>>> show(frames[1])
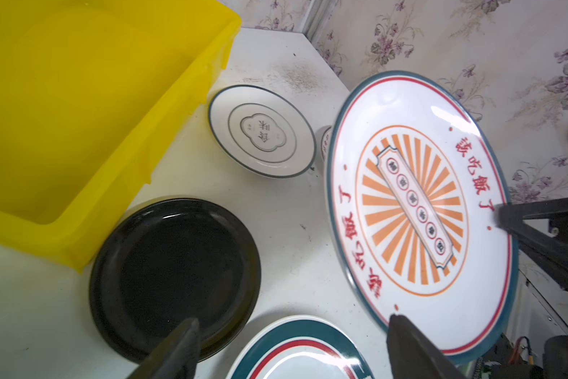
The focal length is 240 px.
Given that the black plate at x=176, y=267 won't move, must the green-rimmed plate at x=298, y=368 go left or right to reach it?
left
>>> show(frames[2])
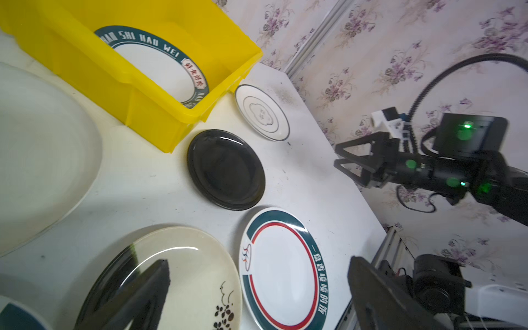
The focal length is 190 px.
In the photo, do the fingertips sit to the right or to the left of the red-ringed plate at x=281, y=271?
left
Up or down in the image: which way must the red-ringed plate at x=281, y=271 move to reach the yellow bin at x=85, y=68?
up
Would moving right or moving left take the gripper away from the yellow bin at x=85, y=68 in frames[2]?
right
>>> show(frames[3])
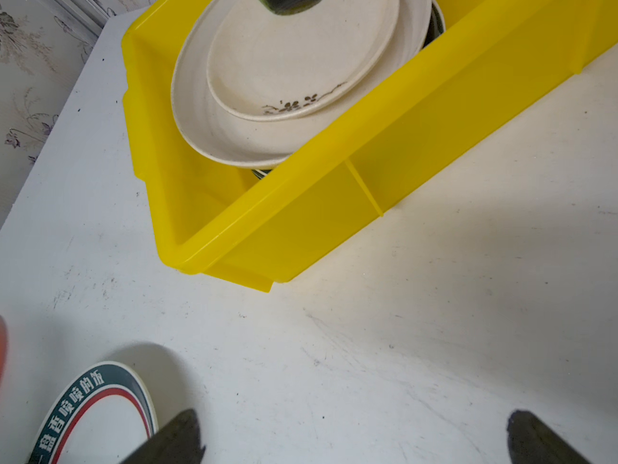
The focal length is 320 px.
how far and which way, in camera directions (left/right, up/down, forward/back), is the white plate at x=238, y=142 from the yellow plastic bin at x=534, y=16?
left: 171mm / down: 33mm / forward: 82mm
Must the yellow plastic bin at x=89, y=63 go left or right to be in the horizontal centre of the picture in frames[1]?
right
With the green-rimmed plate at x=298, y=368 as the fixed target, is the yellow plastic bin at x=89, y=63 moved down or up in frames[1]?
down
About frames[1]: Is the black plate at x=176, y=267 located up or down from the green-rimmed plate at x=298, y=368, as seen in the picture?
up
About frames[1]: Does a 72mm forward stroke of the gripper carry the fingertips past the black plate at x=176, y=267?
no
